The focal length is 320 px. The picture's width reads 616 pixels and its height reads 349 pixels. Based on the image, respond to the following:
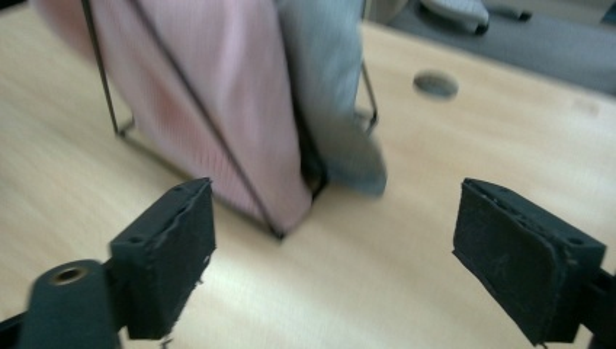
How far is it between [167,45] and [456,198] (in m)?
0.23

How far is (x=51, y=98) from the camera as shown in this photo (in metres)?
0.32

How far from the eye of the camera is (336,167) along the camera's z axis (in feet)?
0.81

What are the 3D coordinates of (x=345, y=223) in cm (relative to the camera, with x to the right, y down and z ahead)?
(2.8, 3.7, 23.8)

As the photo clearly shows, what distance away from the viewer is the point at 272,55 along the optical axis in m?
0.16

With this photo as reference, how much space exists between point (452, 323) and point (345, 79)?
16.3 cm

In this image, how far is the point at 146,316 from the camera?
0.212 feet

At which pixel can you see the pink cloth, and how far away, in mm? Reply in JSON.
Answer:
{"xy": [218, 109], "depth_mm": 171}

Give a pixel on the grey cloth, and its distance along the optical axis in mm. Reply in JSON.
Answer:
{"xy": [330, 93], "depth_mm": 178}

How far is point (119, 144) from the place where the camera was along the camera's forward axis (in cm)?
28.3

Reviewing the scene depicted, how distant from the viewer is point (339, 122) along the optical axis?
194 mm

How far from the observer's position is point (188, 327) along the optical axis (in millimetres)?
190

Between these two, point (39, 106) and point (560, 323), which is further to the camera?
point (39, 106)

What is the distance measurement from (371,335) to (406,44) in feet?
1.15

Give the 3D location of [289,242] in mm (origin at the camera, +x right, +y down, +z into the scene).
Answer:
(-13, 49, 227)

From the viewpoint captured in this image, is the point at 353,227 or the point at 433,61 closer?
the point at 353,227

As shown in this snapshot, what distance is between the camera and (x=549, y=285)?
0.209 feet

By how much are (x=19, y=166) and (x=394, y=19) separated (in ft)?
5.83
